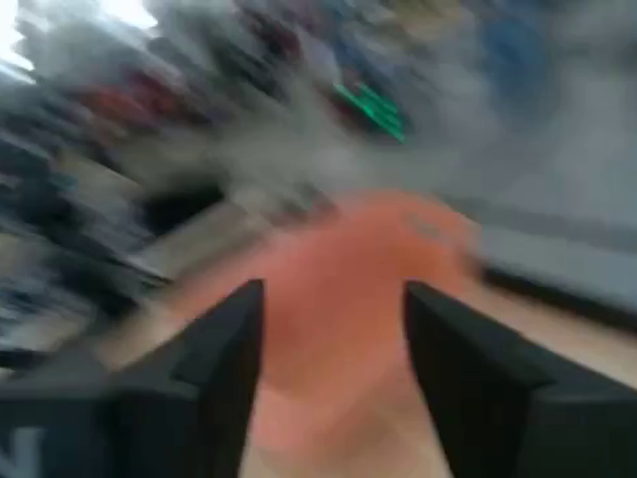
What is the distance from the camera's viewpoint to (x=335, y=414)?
371 mm

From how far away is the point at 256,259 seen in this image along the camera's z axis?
48.5cm

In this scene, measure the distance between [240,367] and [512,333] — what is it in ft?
0.172

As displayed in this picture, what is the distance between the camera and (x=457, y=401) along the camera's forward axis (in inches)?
3.10

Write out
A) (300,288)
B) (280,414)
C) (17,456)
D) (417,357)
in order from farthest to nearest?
(300,288)
(280,414)
(417,357)
(17,456)

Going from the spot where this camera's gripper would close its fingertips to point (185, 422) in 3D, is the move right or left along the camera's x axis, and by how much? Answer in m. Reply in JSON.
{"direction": "left", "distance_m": 0.021}

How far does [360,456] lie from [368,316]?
0.174 m

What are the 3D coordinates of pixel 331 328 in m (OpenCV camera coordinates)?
(0.014, 0.106, 0.509)

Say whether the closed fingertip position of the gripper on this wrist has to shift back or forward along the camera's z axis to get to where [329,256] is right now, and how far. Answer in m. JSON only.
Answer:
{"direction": "forward", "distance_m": 0.419}

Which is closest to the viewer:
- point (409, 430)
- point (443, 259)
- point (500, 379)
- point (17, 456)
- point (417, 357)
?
point (17, 456)

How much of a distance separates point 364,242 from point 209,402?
456mm

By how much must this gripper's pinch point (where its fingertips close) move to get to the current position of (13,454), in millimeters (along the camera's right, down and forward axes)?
(-28, 0, -77)

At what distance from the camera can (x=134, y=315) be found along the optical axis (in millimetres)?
679

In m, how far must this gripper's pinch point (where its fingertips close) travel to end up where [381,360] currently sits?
0.287

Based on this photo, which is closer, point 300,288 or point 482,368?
point 482,368

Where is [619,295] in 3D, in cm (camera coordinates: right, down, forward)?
(27.3, 5.1, 40.6)

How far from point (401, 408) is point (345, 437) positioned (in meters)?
0.055

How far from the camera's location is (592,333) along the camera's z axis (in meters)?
0.379

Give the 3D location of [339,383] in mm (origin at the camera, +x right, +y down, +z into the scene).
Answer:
(16, 118, 354)

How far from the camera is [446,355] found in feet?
0.274

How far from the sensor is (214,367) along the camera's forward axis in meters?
0.067

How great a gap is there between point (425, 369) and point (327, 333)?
421mm

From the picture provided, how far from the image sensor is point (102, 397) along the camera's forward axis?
0.117 ft

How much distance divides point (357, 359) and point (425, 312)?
0.901 ft

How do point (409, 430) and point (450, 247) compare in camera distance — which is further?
point (450, 247)

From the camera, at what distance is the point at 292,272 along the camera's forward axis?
0.511m

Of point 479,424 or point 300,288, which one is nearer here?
point 479,424
